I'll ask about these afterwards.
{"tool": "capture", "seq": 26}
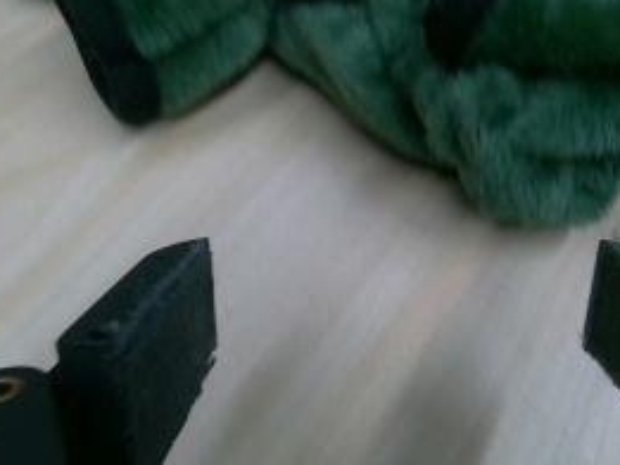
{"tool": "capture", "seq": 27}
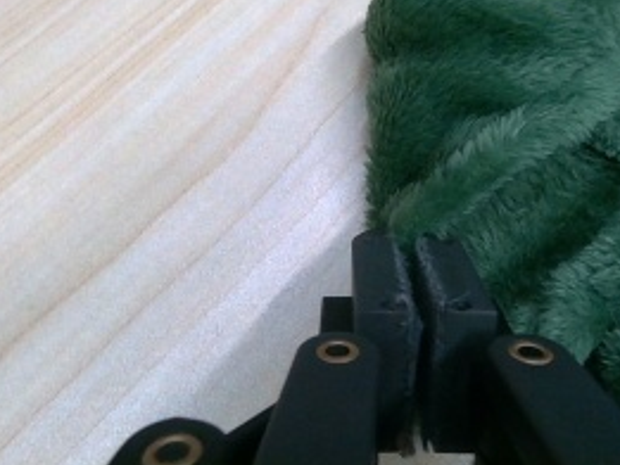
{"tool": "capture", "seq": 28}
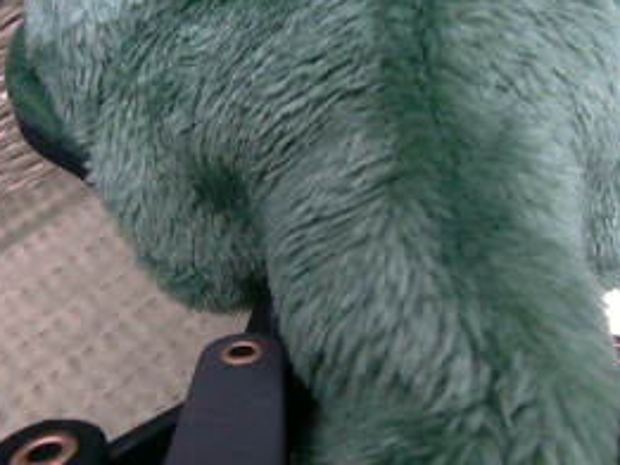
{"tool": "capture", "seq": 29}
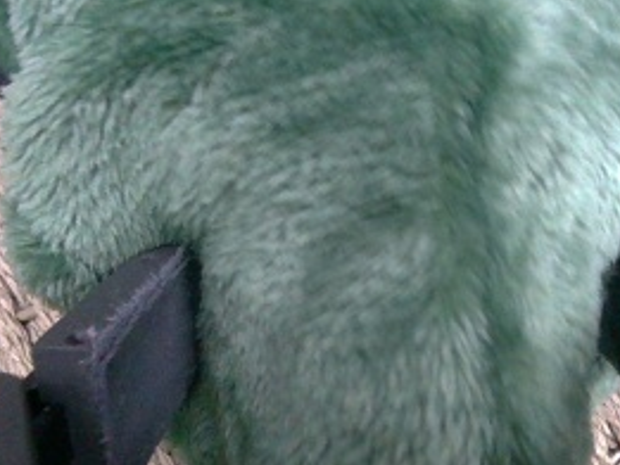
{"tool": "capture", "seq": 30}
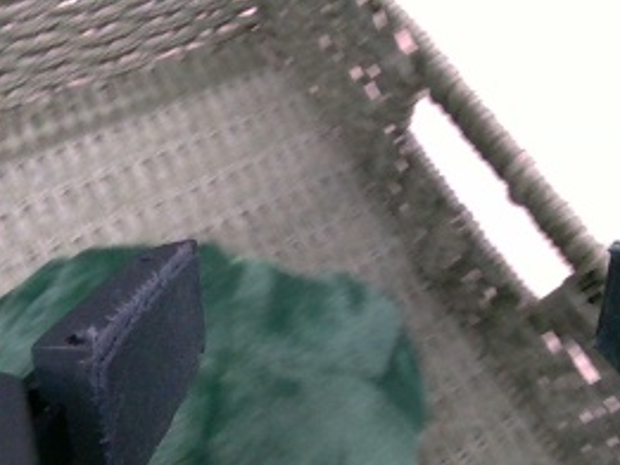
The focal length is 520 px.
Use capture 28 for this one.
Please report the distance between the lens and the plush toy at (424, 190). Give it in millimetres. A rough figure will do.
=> 67
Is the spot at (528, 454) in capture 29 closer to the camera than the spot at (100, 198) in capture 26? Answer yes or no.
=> Yes
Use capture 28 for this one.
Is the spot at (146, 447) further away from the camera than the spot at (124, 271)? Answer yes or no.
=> No
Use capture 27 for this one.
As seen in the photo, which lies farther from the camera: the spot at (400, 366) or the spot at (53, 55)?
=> spot at (53, 55)
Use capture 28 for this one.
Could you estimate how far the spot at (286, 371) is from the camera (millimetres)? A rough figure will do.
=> 77
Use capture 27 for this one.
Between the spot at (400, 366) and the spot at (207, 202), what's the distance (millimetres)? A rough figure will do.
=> 69
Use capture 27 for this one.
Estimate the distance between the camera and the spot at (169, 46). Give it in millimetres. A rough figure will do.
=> 147
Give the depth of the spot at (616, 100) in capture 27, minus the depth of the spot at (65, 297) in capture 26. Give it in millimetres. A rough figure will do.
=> -47
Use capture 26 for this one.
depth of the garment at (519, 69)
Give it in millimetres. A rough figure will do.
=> 124
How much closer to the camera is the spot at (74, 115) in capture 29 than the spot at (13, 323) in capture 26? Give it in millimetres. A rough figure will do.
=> 44
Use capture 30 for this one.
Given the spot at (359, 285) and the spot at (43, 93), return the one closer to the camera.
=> spot at (359, 285)
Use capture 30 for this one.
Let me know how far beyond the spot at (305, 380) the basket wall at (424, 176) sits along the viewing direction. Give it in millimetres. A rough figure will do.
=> 33
